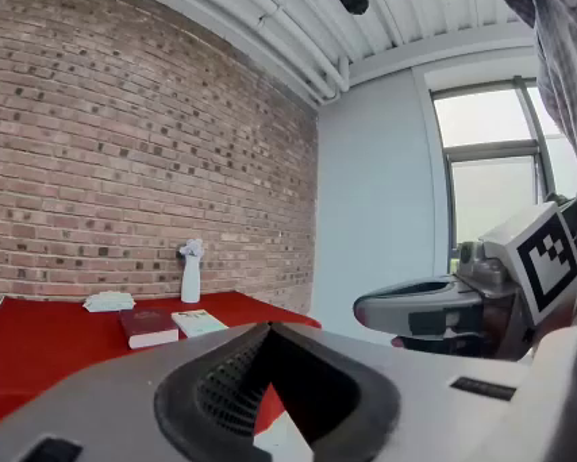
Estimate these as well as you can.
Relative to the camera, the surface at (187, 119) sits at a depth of 37.9 in.
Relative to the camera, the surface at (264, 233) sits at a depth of 57.4 in.
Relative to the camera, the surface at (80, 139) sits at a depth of 22.3 in.
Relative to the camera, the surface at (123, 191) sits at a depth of 29.3 in.
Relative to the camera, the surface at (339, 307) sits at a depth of 70.9 in.
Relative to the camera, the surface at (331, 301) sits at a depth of 73.0 in.
